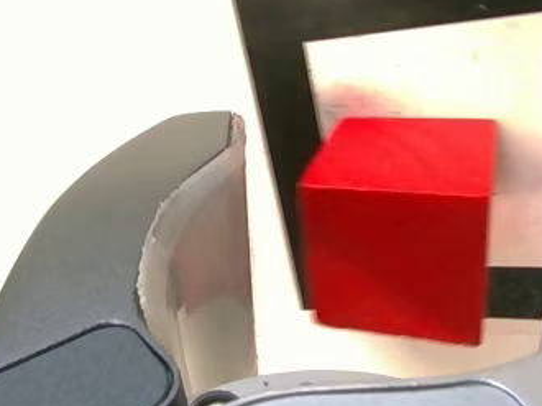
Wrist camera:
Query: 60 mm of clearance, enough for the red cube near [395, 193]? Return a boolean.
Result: True
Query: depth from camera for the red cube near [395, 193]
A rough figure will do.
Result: 137 mm
